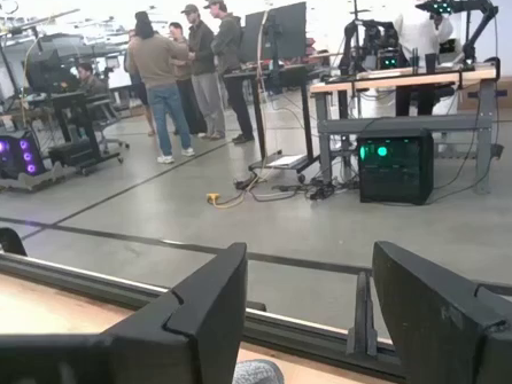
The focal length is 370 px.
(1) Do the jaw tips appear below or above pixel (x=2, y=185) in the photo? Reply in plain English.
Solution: In the photo, the jaw tips are below pixel (x=2, y=185).
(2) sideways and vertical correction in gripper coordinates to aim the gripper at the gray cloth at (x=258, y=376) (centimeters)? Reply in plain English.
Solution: The alignment correction needed for the gray cloth at (x=258, y=376) in the gripper's frame is 2.3 cm to the left and 17.2 cm down.
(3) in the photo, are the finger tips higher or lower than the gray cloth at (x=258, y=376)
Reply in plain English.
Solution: The finger tips are higher in the photo.
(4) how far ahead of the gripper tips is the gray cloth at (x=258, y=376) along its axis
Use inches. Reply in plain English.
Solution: Along where the gripper points, the separation between its tips and the gray cloth at (x=258, y=376) is 4.5 in.
